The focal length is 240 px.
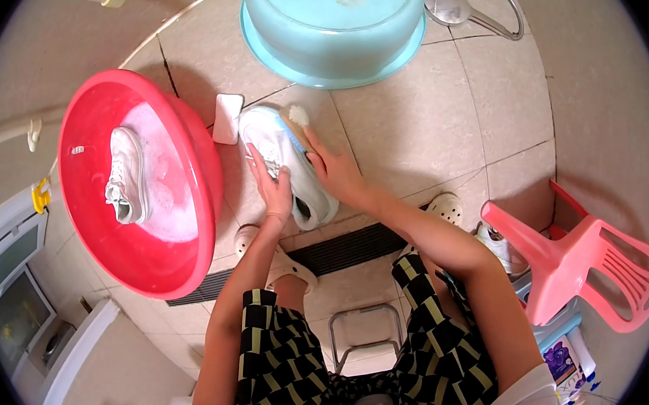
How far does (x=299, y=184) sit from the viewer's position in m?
0.424

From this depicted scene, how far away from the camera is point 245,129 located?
15.83 inches

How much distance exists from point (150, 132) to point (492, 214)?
2.926ft

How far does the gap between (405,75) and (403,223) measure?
311 mm

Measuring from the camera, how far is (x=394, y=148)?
0.478 m

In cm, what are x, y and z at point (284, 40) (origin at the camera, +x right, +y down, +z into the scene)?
(-6.1, -24.8, 29.6)

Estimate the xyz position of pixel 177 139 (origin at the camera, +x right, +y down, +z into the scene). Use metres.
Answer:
(-0.207, -0.089, 0.278)

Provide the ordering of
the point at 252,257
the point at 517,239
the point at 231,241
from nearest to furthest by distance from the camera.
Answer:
1. the point at 252,257
2. the point at 517,239
3. the point at 231,241

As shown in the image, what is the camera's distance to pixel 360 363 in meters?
0.820

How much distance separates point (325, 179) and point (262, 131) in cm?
14.5

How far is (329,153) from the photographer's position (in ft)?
1.289

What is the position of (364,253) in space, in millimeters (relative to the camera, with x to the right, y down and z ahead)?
(101, 130, 583)

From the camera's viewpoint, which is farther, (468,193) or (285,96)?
(468,193)

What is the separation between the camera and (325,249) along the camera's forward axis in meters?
0.578

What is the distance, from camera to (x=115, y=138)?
0.398m

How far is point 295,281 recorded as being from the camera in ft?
1.774

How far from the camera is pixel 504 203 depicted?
52.2cm

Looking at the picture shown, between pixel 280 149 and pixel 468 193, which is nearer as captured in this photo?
pixel 280 149

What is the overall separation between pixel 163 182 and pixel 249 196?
24.0 centimetres

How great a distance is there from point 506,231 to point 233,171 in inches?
26.71

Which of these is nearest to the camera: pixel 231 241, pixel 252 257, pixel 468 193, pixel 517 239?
pixel 252 257

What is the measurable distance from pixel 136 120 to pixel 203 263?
16.44 inches

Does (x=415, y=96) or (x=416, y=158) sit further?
(x=416, y=158)
